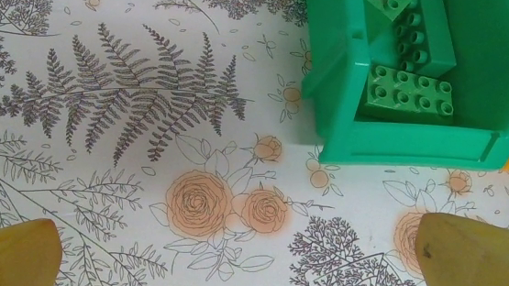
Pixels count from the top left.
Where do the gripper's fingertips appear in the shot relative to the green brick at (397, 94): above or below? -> In the shot, the gripper's fingertips are below the green brick at (397, 94).
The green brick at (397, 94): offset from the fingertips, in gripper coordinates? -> It's 0.110 m right, 0.027 m down and 0.148 m forward in the gripper's frame.
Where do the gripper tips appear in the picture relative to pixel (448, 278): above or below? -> The gripper tips appear above pixel (448, 278) in the picture.
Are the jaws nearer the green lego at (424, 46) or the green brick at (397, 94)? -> Closest is the green brick.
